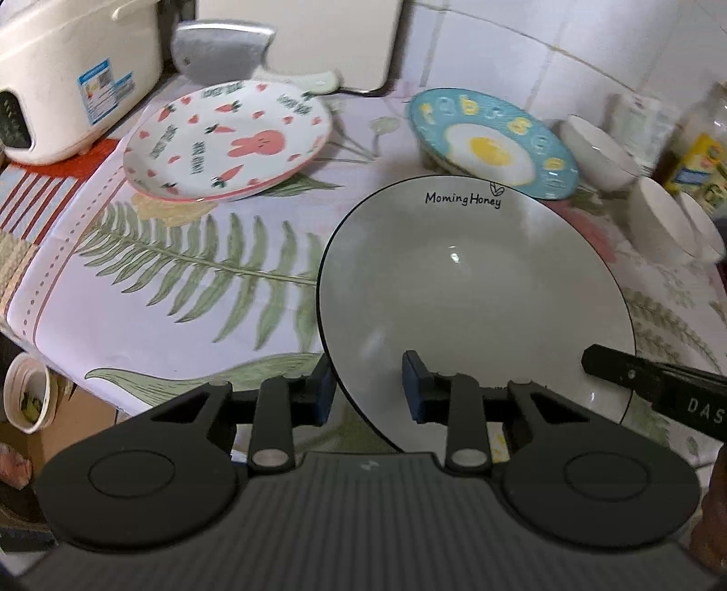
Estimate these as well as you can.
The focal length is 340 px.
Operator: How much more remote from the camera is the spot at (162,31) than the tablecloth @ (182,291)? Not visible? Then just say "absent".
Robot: 3.8 in
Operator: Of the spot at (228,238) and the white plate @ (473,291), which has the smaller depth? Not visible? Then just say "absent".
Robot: the white plate @ (473,291)
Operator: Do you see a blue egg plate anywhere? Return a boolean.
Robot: true
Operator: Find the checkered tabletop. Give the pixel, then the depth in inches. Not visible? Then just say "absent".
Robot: absent
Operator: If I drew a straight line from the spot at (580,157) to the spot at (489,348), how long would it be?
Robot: 11.4 in
